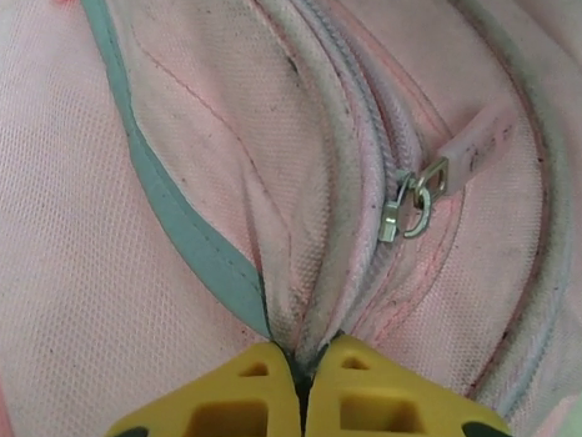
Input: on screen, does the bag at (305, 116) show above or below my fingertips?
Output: In the 2D image, the bag at (305, 116) is above the fingertips.
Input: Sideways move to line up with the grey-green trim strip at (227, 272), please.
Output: Roughly 1.6 centimeters to the left.
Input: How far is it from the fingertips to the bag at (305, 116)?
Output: I estimate 4.8 centimeters.
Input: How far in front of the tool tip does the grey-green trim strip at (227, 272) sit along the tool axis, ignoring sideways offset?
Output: The grey-green trim strip at (227, 272): 1.7 centimeters.
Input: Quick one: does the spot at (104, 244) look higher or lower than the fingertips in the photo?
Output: The spot at (104, 244) is higher in the photo.
